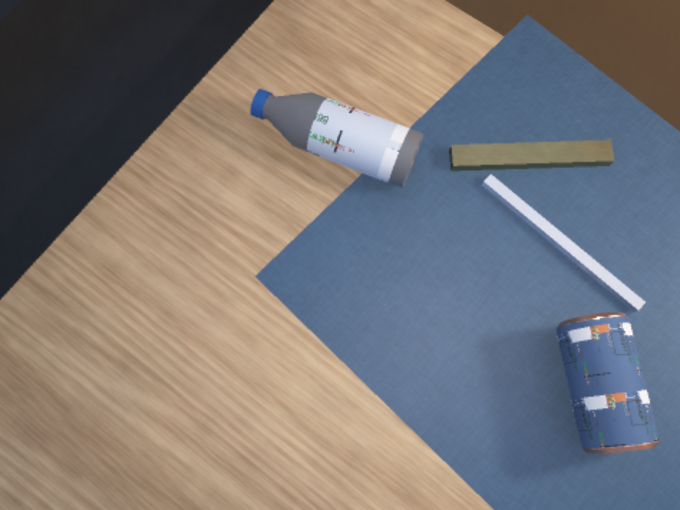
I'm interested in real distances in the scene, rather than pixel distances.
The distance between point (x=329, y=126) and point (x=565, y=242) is 27.2 centimeters.
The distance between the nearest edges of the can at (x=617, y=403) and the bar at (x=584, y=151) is 17.1 centimeters.
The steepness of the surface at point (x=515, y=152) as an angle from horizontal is 0°.
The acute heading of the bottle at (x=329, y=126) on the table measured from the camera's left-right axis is 22°.
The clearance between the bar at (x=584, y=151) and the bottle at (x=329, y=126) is 3.4 centimeters.
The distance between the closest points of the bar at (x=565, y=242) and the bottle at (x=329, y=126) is 7.7 centimeters.
